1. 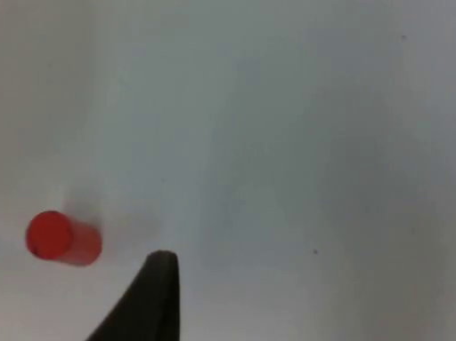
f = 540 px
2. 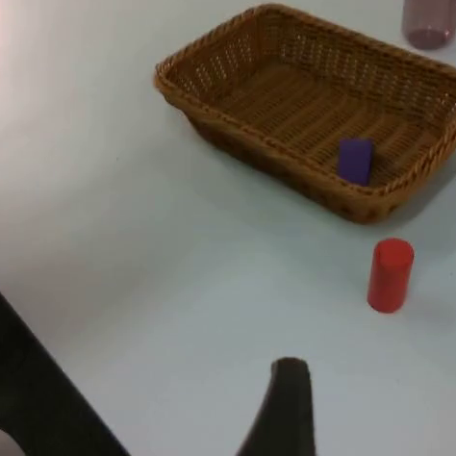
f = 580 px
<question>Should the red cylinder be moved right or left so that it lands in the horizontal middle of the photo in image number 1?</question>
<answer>right</answer>
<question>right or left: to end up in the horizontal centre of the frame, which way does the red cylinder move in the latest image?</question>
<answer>left</answer>
